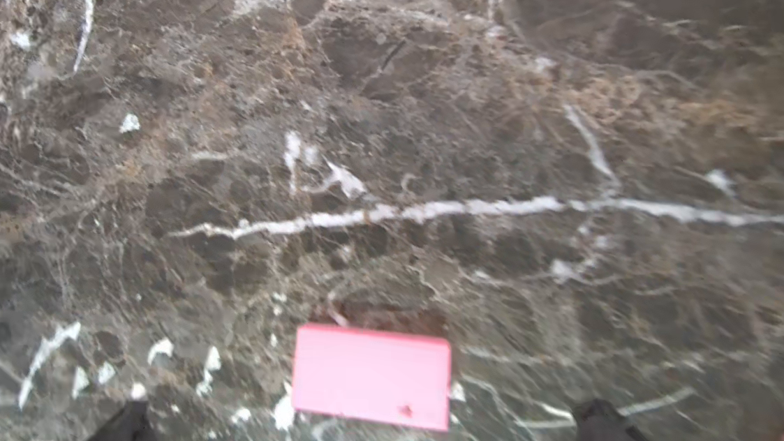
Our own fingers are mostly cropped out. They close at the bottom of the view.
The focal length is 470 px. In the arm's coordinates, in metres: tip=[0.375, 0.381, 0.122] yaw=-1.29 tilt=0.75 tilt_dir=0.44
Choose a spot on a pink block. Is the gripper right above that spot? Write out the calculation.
Pink block: at (372, 388)
Going straight down, the gripper lands at: (400, 371)
Offset right in the image ≈ -0.011 m
Offset up in the image ≈ -0.006 m
Image right, in the arm's axes = (cos(yaw), sin(yaw)) = (cos(-1.29), sin(-1.29)) = (0.277, -0.961)
Image up, in the arm's axes = (-sin(yaw), cos(yaw)) = (0.961, 0.277)
Move = offset right * image right + offset up * image up = -0.011 * (0.277, -0.961) + (-0.006) * (0.961, 0.277) = (-0.009, 0.009) m
New position = tip + move = (0.375, 0.381) + (-0.009, 0.009) = (0.366, 0.390) m
Length of the move = sqrt((-0.009)^2 + 0.009^2) = 0.013 m
Lined up (within 0.02 m)? 0.013 < 0.02, so yes
